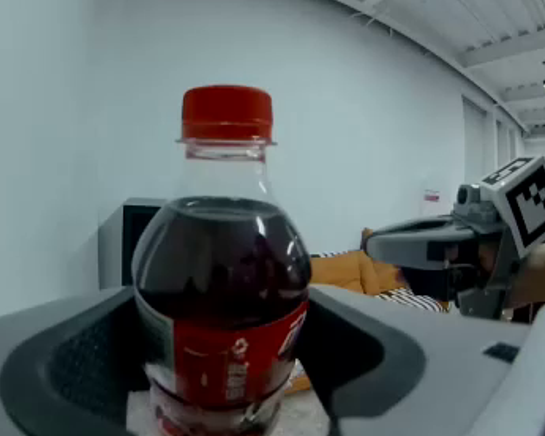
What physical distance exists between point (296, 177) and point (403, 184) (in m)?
1.322

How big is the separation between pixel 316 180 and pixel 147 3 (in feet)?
5.640

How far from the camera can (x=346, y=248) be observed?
2.078 metres

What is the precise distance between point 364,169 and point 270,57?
3.931ft

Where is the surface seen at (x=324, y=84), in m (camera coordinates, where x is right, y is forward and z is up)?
(0.449, 1.712, 1.019)

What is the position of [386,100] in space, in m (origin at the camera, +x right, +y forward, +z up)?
(1.133, 2.088, 1.064)

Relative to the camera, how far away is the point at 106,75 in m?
0.948

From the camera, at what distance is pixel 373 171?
2.099 metres

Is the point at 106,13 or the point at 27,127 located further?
the point at 106,13

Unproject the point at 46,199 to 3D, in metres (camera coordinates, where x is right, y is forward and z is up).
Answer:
(-0.902, 0.695, 0.037)

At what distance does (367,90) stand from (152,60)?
180.3 centimetres

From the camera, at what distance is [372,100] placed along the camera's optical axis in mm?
1990

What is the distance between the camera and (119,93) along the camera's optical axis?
104.1 centimetres

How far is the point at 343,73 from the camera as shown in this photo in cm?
179.3

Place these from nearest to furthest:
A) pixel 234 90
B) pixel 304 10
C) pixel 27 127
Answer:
pixel 234 90 < pixel 27 127 < pixel 304 10

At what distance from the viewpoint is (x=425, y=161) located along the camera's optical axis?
8.315 ft

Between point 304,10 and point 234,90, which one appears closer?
point 234,90

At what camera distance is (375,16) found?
173.9cm

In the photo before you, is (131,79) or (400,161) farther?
(400,161)

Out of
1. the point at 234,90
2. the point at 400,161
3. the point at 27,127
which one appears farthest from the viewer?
the point at 400,161

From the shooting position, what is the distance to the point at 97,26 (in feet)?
2.750

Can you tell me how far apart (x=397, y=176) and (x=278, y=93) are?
1459 mm

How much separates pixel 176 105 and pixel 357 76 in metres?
1.595
